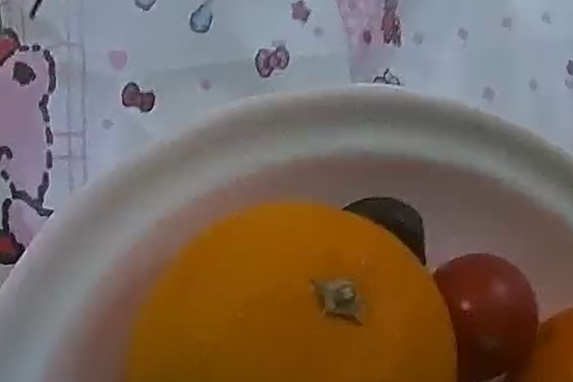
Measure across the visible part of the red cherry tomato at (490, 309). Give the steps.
Real span ≈ 2.9 cm
Edge pixels: (476, 252), (506, 375)
Span in the image = √((506 − 476)² + (375 − 252)²) = 127 px
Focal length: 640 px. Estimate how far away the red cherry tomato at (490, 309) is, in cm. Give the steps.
Distance from the camera = focal length × real span / span in the image = 640 × 2.9 / 127 = 14.6 cm
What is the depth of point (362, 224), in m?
0.12
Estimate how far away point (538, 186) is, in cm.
16.0
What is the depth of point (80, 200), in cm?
12.3
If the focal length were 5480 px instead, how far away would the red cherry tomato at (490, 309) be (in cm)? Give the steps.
Distance from the camera = focal length × real span / span in the image = 5480 × 2.9 / 127 = 125.1 cm
